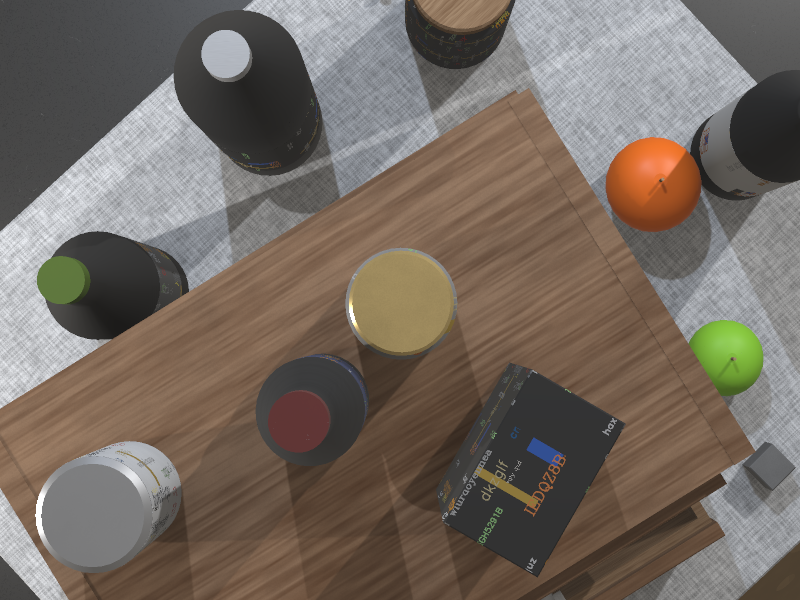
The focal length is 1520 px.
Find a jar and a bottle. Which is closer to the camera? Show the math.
Jar: at (401, 303), depth ≈ 88.2 cm
Bottle: at (249, 91), depth ≈ 97.4 cm
Compare the depths: 88.2 < 97.4
Answer: jar
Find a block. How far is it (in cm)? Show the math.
Position in the image: (769, 466)
Edge pixels: (756, 478), (781, 453)
Span in pixels = sqrt((781 - 756)^2 + (478 - 453)^2) = 35 px
Physical span ≈ 2.9 cm
Distance from the camera = focal length * physical span / span in pixels = 1520 * 2.9 / 35 = 125.9 cm
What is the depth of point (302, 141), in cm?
115.0
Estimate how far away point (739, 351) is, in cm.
119.0
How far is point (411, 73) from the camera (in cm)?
125.0
